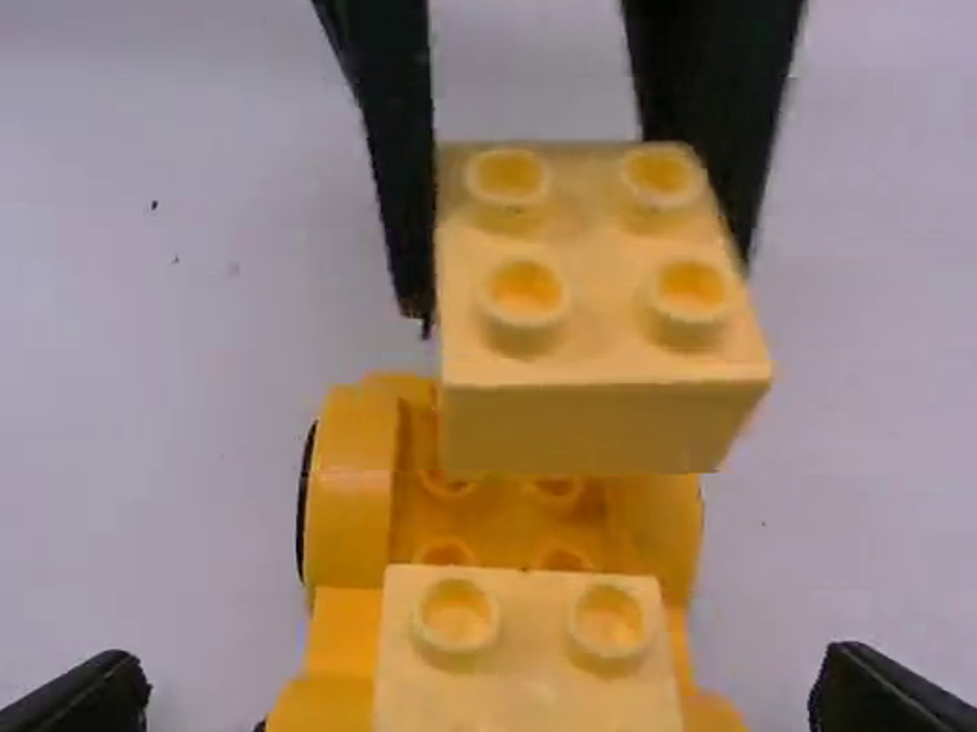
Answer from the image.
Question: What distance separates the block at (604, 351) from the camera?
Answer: Approximately 7.1 cm.

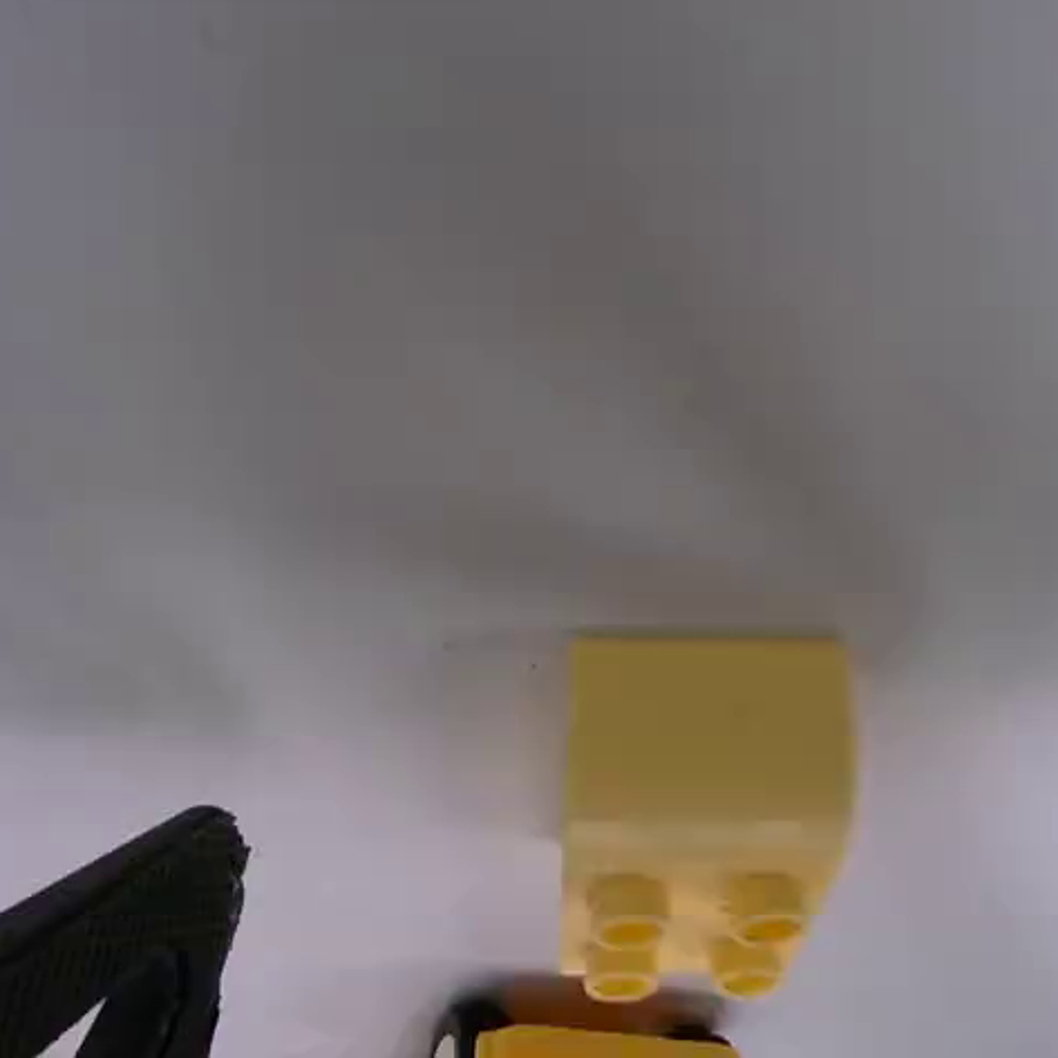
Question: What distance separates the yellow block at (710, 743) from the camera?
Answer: Approximately 9.8 cm.

